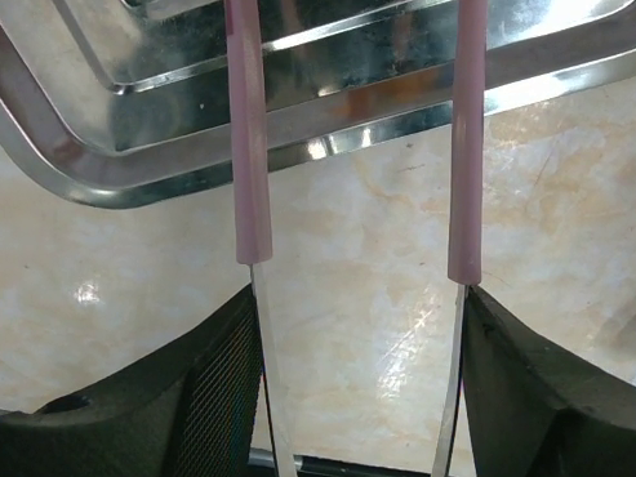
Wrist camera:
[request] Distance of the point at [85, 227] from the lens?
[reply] 0.248 metres from the camera.
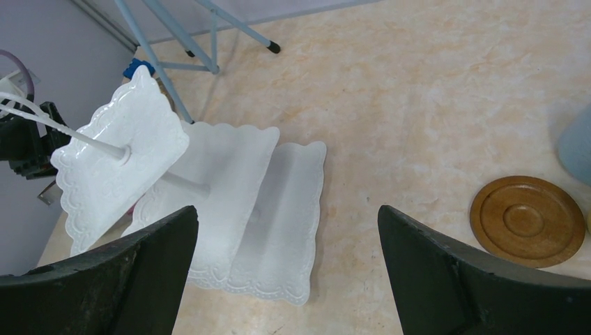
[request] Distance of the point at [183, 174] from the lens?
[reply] 0.422 metres from the camera.
